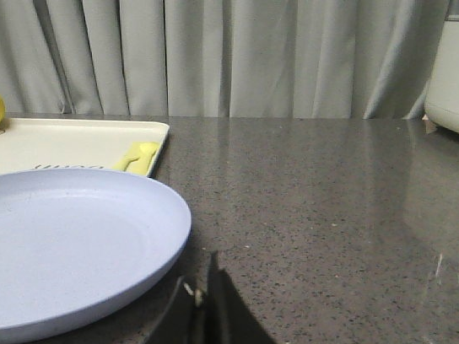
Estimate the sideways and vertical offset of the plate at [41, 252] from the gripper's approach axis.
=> Left 12.3 centimetres, down 8.4 centimetres.
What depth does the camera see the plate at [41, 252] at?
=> 31.8 centimetres.
